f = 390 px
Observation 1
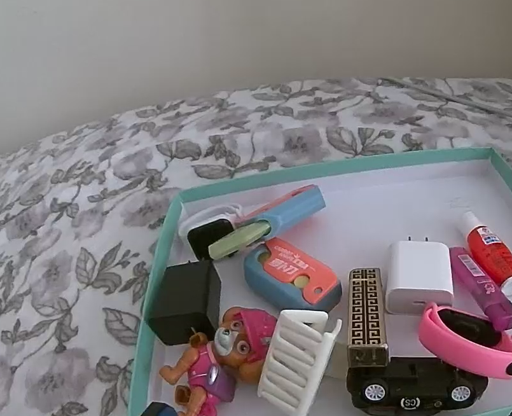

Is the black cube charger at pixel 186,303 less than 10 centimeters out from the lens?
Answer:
No.
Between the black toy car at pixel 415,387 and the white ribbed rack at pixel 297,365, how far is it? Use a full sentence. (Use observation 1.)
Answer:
Going straight from the white ribbed rack at pixel 297,365 to the black toy car at pixel 415,387 covers 6.1 centimeters.
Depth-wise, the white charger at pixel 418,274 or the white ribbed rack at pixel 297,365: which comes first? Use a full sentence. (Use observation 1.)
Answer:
Between the white charger at pixel 418,274 and the white ribbed rack at pixel 297,365, the one more in the foreground is the white ribbed rack.
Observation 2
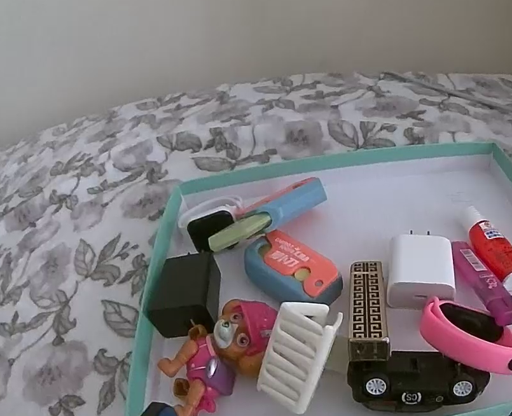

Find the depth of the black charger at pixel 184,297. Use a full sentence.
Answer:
The depth at the black charger at pixel 184,297 is 24.5 centimeters.
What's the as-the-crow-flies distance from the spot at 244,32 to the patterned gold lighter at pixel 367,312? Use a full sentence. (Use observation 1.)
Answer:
The segment joining the spot at 244,32 and the patterned gold lighter at pixel 367,312 has a length of 52.0 centimeters.
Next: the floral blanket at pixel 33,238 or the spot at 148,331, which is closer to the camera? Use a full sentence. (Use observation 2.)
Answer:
Between the floral blanket at pixel 33,238 and the spot at 148,331, the one closer to the camera is the spot at 148,331.
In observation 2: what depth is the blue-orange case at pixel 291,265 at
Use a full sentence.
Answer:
The blue-orange case at pixel 291,265 has a depth from the camera of 25.3 centimeters.
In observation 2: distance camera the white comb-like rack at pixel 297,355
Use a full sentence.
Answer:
The white comb-like rack at pixel 297,355 appears at a camera distance of 17.8 centimeters.
